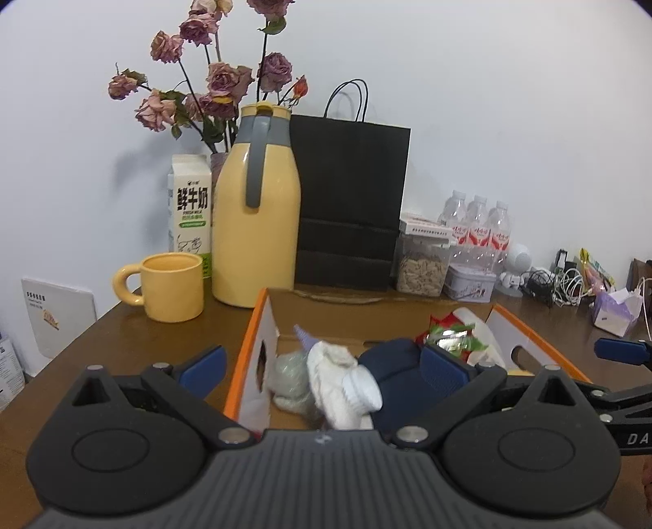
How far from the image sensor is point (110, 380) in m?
0.073

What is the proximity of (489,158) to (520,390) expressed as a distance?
744 mm

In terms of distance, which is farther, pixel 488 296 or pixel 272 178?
pixel 488 296

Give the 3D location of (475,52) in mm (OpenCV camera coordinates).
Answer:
(389, -564, 555)

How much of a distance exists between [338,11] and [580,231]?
0.940m

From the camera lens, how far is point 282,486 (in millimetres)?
44

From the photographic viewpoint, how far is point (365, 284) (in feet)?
1.991

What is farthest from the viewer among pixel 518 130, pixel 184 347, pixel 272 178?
pixel 518 130

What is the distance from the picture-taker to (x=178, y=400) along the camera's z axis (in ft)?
0.233

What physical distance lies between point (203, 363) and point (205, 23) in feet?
1.631

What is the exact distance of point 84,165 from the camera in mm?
621

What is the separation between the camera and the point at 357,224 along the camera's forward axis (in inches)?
22.87

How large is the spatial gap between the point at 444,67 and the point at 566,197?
0.516m

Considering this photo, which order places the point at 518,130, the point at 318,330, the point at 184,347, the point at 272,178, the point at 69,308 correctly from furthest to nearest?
the point at 69,308, the point at 518,130, the point at 272,178, the point at 318,330, the point at 184,347

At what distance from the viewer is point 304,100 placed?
1.989 ft

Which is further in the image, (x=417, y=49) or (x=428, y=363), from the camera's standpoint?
(x=417, y=49)

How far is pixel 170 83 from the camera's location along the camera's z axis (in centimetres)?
57.3

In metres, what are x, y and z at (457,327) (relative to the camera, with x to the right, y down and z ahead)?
(0.131, 0.055, 0.276)

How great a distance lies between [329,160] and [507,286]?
55.3 cm

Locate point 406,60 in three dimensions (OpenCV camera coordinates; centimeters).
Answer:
(19.4, -50.2, 57.3)

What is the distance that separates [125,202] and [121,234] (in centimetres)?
8.8

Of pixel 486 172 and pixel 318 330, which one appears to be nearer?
pixel 318 330

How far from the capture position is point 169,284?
1.223 feet
